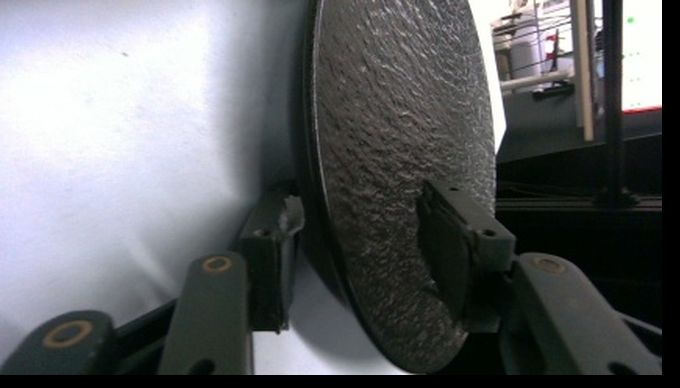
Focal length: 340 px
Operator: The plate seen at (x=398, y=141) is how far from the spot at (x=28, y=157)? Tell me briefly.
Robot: Best guess: 13.4 cm.
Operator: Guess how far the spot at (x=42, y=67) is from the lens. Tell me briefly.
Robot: Around 6.3 cm.
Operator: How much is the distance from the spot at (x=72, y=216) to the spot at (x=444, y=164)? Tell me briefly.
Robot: I get 18.6 cm.
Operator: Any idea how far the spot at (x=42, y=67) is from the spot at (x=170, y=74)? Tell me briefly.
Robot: Around 2.5 cm, point to point.
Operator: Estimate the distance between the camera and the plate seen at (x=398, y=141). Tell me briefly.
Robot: About 16.2 cm.
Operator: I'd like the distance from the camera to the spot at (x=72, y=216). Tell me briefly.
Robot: It's 6.6 cm away.
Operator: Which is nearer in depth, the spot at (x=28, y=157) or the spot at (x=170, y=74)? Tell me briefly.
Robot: That would be the spot at (x=28, y=157).
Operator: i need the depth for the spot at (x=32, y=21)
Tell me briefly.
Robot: Its depth is about 6.1 cm.
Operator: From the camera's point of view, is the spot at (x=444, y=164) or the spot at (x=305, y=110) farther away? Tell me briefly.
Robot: The spot at (x=444, y=164), I'd say.
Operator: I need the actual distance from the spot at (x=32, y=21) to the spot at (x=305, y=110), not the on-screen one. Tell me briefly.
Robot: It comes to 5.3 cm.
